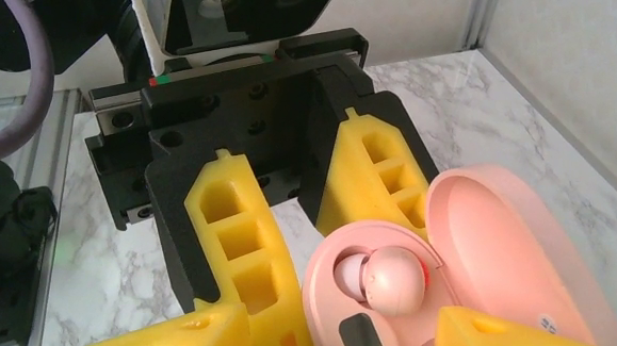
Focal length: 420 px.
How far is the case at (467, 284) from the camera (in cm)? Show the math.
True size: about 6.2 cm
Opposite edges: (313, 335), (576, 249)
Size in the image = sqrt((576 - 313)^2 + (335 - 249)^2) = 277 px
Distance = focal length * true size / size in the image = 420 * 6.2 / 277 = 9.4 cm
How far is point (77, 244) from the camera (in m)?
0.478
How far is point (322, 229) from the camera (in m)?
0.166
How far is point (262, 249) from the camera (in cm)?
10.9
